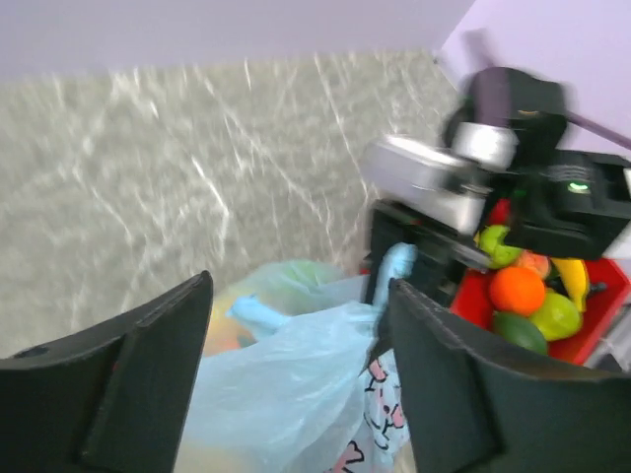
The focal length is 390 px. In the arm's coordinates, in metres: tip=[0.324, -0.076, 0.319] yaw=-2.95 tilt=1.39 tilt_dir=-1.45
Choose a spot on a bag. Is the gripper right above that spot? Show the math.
Bag: pixel (296, 384)
Spot straight below the gripper: (227, 354)
Gap right in the picture ≈ 0.045 m
Gap up in the picture ≈ -0.018 m
Picture right, in the arm's axes = (cos(yaw), sin(yaw)) = (cos(-2.95), sin(-2.95)) = (-0.982, -0.190)
Picture up, in the arm's axes = (-sin(yaw), cos(yaw)) = (0.190, -0.982)
Move = gap right × picture right + gap up × picture up = 0.045 × (-0.982, -0.190) + (-0.018) × (0.190, -0.982) = (-0.048, 0.009) m
Goal = tip + move = (0.324, -0.076) + (-0.048, 0.009) = (0.276, -0.067) m
Distance to move = √((-0.048)² + 0.009²) = 0.049 m
Lined up (within 0.02 m)? 0.049 ≥ 0.02, so no
